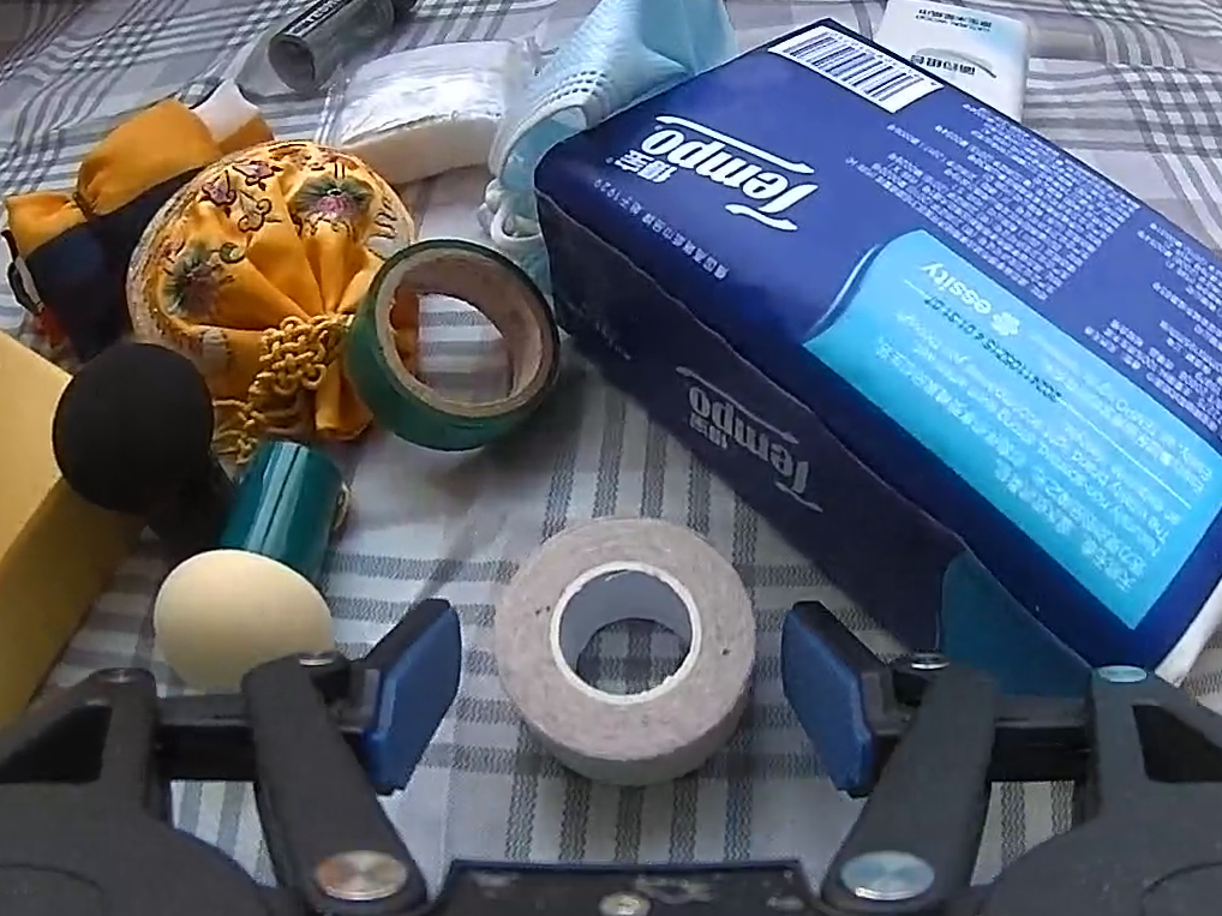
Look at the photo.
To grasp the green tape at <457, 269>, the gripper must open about 5 centimetres.
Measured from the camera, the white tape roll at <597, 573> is 15 centimetres away.
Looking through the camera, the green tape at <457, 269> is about 21 centimetres away.
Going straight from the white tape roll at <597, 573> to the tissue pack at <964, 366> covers 7 centimetres.
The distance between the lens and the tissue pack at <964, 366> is 15 centimetres.
